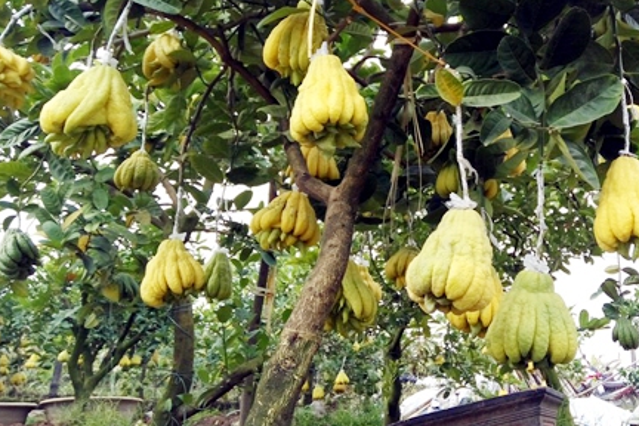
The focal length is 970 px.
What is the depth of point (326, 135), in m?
1.491
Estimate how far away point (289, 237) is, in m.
1.849
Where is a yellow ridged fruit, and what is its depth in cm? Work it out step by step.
Pixel: (454, 265)
Edges: (431, 312), (472, 209)
Size in pixels = √((472 − 431)² + (312 − 209)²) = 111 px
True size ≈ 16.6 cm
Depth = focal length × true size ÷ size in pixels = 970 × 16.6 ÷ 111 = 145.1 cm
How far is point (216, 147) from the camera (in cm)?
208.8
